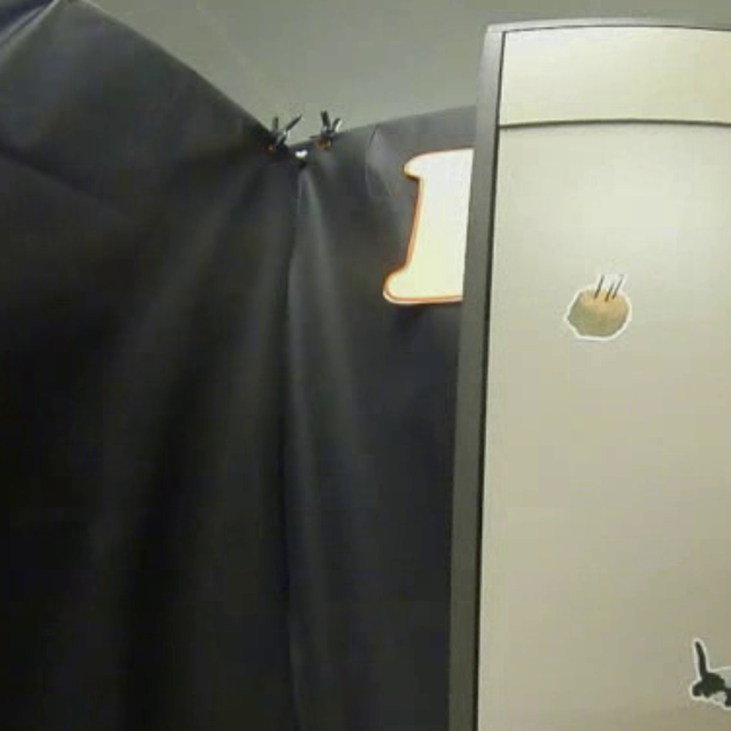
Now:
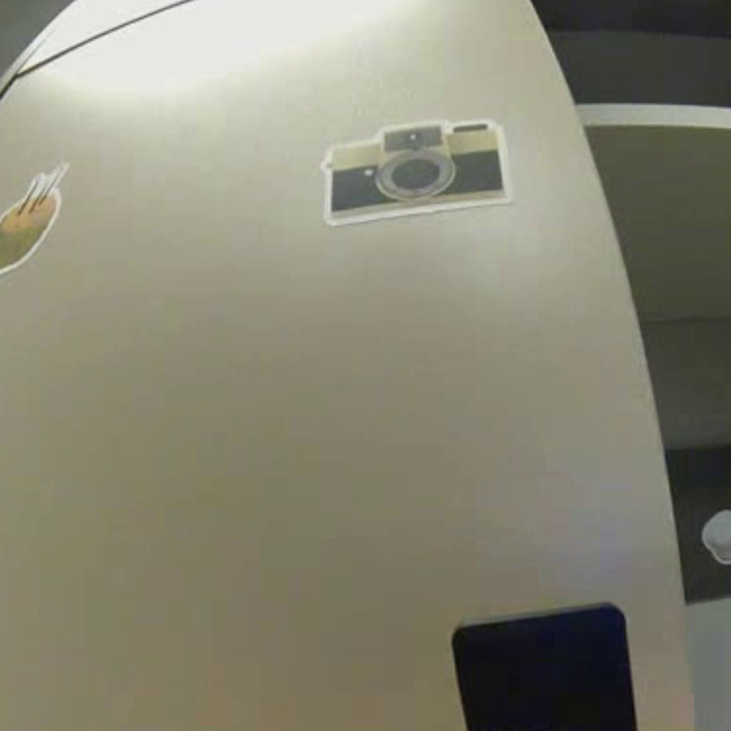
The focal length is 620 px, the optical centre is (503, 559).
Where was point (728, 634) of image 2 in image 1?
out of view
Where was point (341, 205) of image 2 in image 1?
out of view
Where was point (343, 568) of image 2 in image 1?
out of view
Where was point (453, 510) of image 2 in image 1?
out of view
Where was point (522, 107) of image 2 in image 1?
out of view
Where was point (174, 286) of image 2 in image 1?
[722, 398]
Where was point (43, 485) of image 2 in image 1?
[637, 479]
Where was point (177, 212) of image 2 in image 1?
[719, 352]
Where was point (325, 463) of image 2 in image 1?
out of view
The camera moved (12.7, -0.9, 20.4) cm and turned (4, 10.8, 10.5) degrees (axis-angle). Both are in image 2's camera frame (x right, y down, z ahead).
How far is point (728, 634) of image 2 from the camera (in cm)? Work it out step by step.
Same point in image 1: out of view, so can't triangulate
Depth by eye ~ 43.0 cm
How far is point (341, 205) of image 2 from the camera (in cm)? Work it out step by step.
Same point in image 1: out of view, so can't triangulate
Depth by eye ~ 13.3 cm
